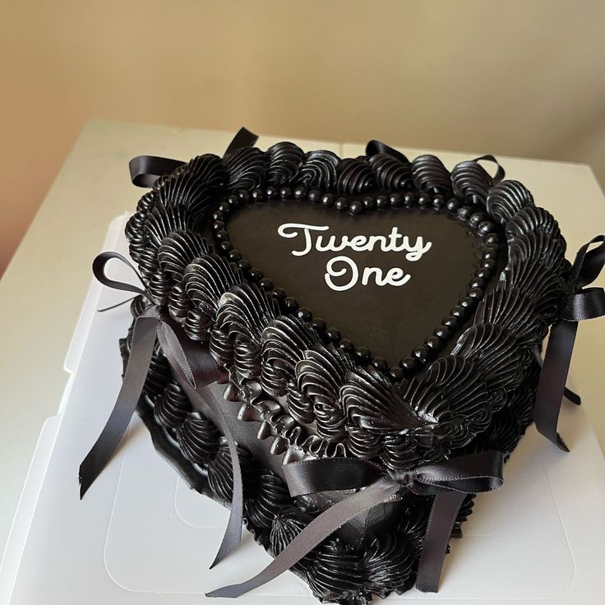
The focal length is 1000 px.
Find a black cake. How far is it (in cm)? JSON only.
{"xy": [343, 334], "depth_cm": 44.5}
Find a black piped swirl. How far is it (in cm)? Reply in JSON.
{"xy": [172, 406], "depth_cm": 51.1}
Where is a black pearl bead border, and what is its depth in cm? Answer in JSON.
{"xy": [362, 208], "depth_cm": 49.8}
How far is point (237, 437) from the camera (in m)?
0.49
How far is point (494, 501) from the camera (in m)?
0.50
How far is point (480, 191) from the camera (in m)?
0.50
